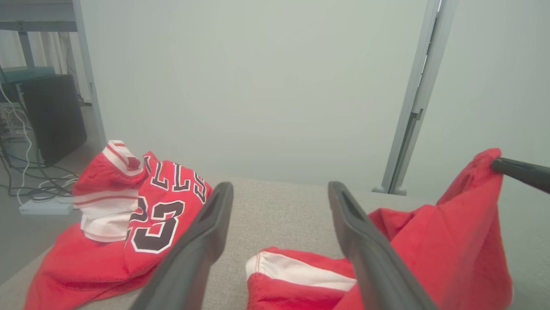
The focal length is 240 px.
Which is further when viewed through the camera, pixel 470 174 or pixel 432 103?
pixel 432 103

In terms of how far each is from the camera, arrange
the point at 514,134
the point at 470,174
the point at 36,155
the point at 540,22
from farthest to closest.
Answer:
the point at 36,155, the point at 514,134, the point at 540,22, the point at 470,174

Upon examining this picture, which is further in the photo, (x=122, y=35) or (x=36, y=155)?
(x=36, y=155)

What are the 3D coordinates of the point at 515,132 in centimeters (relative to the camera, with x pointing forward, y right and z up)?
(64.8, 69.9, 6.4)

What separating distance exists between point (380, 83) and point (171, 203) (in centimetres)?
60.2

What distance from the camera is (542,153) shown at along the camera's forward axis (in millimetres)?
658

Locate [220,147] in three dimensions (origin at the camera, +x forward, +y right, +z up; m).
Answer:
(0.767, -0.175, 0.023)

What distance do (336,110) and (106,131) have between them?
73.6 centimetres

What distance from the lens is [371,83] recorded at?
0.65 metres

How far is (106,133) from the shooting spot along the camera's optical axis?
787mm

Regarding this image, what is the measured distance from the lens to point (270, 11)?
23.97 inches

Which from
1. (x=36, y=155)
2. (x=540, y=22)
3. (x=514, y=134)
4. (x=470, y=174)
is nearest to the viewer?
(x=470, y=174)

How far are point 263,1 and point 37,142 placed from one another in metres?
1.31

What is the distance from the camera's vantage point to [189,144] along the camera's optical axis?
773 millimetres

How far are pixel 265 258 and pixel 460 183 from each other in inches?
7.64

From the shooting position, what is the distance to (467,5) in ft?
1.81

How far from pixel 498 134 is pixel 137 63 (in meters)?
1.07

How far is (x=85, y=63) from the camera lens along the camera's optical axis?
69.8 cm

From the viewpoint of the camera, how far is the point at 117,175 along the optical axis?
0.27 meters

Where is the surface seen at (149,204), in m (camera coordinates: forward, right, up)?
(0.277, -0.145, -0.057)

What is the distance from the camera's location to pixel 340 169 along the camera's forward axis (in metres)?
0.75

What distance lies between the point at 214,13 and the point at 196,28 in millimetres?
64
